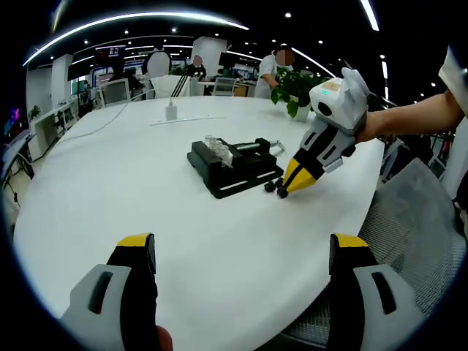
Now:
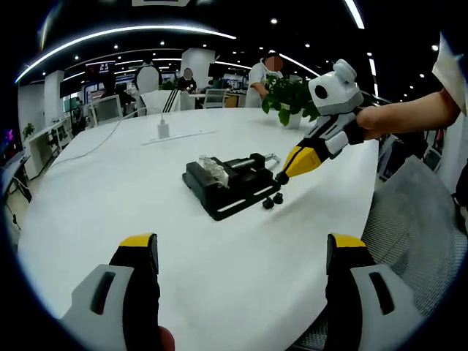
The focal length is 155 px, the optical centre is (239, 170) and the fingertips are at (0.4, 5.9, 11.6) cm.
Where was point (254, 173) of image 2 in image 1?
[258, 157]
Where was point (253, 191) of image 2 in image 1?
[256, 174]
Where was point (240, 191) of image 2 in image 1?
[244, 172]
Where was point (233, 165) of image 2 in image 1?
[238, 147]
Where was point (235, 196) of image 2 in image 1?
[238, 177]
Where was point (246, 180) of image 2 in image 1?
[250, 162]
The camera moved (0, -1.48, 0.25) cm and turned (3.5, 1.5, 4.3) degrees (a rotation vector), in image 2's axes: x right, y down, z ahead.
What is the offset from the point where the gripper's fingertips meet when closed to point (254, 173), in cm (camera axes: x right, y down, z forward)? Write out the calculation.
Match in image 1: (258, 157)
Lens distortion: small
Corrected for the turn = (258, 157) rotated by (-3.5, -1.5, -4.3) degrees = (253, 165)
Shift in y = 165 - 173 = -8 px, too small to triangulate
Depth by eye ~ 28.8 cm
Right of the camera ~ 2.7 cm
Down from the camera ~ 0.7 cm
Offset = (right, down, depth) - fingertips = (2.7, 0.7, 28.8) - (0.4, 5.9, 11.6) = (2.3, -5.2, 17.2) cm
Would closing now pinch that exact spot? no
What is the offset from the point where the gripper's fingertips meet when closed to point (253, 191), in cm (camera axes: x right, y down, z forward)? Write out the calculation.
Match in image 1: (256, 174)
Lens distortion: small
Corrected for the turn = (256, 174) rotated by (-3.5, -1.5, -4.3) degrees = (253, 182)
Shift in y = 182 - 191 = -9 px, too small to triangulate
Depth by eye ~ 27.4 cm
Right of the camera = (x - centre x) * depth / focal length = (253 - 239) * 27.4 / 155 = 2.5 cm
Down from the camera = (y - centre y) * depth / focal length = (191 - 170) * 27.4 / 155 = 3.7 cm
Offset = (right, down, depth) - fingertips = (2.5, 3.7, 27.4) - (0.4, 5.9, 11.6) = (2.1, -2.2, 15.8) cm
Would closing now pinch that exact spot? no
